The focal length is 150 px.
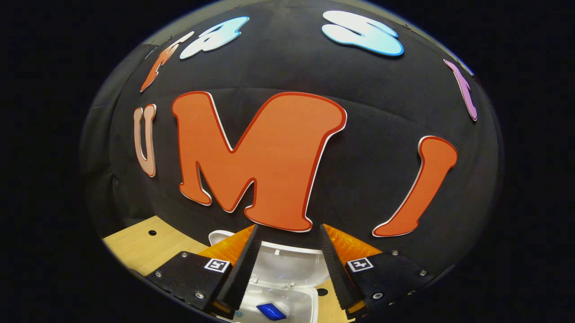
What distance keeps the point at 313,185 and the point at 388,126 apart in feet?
0.547

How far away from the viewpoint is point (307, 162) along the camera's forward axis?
21.7cm

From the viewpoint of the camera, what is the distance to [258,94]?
196mm

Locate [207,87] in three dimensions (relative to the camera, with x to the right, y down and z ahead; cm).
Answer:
(-15.3, -16.9, 20.1)

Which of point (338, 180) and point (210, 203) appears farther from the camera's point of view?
point (210, 203)

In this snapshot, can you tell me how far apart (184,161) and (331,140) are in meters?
0.305

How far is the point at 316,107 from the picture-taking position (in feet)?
0.617

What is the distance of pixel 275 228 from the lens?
0.937ft

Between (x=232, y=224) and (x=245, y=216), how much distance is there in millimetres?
66

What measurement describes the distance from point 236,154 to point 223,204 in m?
0.142

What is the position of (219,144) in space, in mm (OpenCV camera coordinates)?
(-121, -43, 231)

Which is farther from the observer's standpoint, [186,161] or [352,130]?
[186,161]

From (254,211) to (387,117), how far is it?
31.0 centimetres

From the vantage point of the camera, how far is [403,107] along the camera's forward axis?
16.3cm

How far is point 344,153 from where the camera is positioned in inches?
8.19

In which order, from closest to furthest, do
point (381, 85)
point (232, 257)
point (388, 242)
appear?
1. point (232, 257)
2. point (381, 85)
3. point (388, 242)

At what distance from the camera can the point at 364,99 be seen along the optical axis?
0.574 ft

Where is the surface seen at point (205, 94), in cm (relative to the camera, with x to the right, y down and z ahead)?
(-15.4, -15.1, 20.4)

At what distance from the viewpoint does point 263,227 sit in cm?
29.1

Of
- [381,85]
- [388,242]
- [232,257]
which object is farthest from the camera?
[388,242]

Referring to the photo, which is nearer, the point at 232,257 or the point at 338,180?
the point at 232,257

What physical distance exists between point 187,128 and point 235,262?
0.284 meters

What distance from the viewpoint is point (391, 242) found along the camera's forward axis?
0.260 meters
